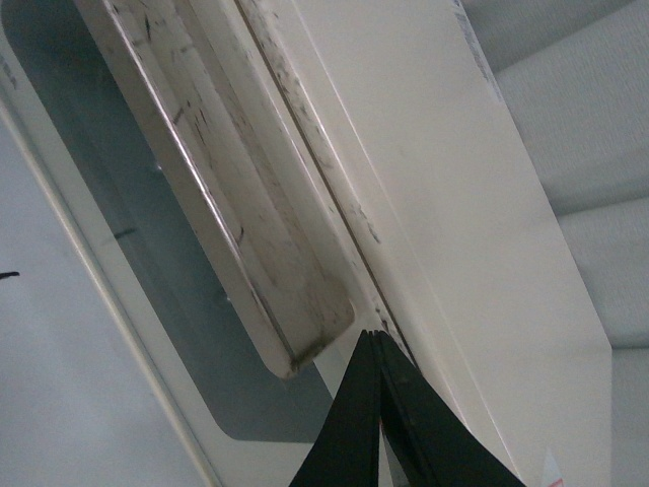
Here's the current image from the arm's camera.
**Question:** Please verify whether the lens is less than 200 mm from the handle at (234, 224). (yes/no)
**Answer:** yes

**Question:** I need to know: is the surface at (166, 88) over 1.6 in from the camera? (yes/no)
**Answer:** yes

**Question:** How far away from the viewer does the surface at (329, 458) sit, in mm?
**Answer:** The camera is 62 mm from the surface at (329, 458).

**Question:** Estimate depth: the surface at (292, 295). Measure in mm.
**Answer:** 98 mm.

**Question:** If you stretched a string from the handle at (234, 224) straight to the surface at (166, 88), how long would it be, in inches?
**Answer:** They're about 1.3 in apart.

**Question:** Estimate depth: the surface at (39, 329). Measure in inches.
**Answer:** The camera is 8.6 in from the surface at (39, 329).

